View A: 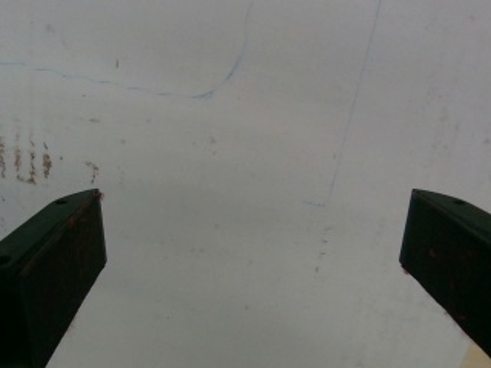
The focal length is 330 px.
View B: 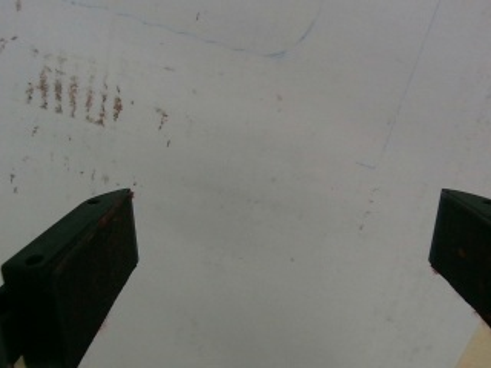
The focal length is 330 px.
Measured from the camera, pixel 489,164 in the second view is 0.231 metres away.
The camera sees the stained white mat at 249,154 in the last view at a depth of 0.245 metres.
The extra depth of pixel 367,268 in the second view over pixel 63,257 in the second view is 0.196 metres.
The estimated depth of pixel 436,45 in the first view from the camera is 0.200 metres.
